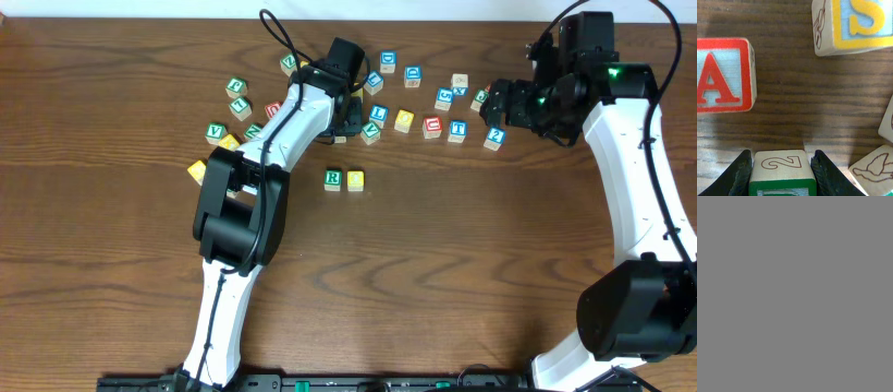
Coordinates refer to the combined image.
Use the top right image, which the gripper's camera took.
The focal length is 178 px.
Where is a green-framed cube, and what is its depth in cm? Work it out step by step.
Location: (781, 169)
Endpoints: (751, 172), (812, 172)
Apparent span = 812 − 751 = 61 px
Actual span ≈ 2.7 cm
Depth = focal length × actual span ÷ apparent span = 178 × 2.7 ÷ 61 = 7.9 cm
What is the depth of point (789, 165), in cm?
8.3
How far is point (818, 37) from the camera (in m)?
0.090
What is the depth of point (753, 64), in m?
0.082
